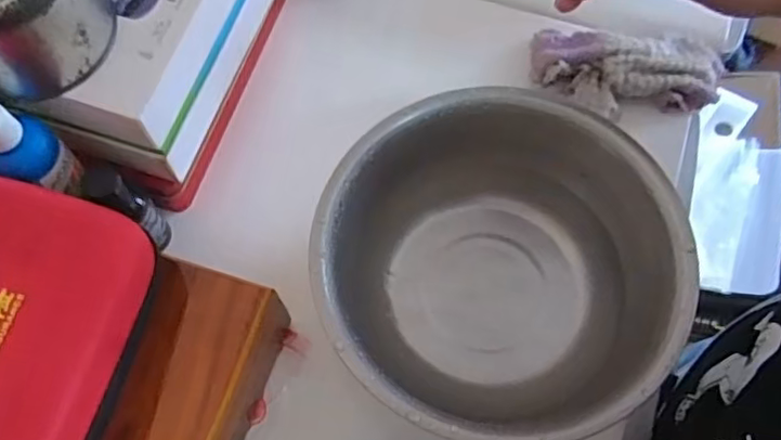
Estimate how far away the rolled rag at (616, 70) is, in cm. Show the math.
Opposite edges: (531, 69), (719, 84)
Physical span ≈ 13.6 cm
Span in the image = √((719 − 531)² + (84 − 69)²) = 189 px
Focal length ≈ 630 px
Depth = focal length × physical span / span in the image = 630 × 13.6 / 189 = 45.3 cm
